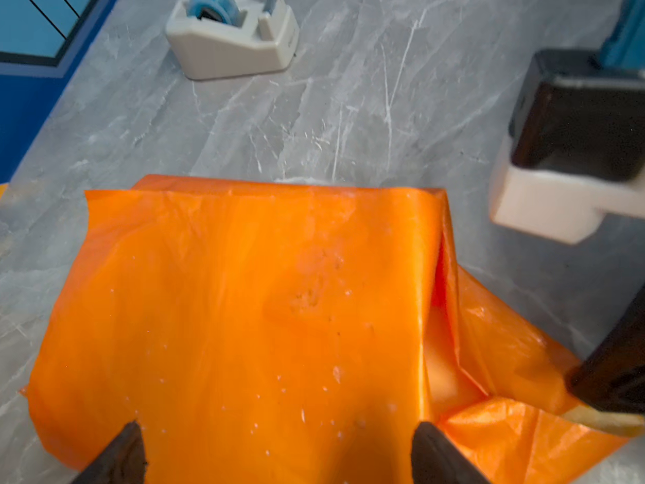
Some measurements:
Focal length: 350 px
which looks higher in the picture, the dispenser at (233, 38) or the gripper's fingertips the dispenser at (233, 38)
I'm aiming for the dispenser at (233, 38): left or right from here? left
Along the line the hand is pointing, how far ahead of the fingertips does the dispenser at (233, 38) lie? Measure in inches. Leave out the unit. 11.4
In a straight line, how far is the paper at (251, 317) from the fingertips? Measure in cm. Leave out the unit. 5.5
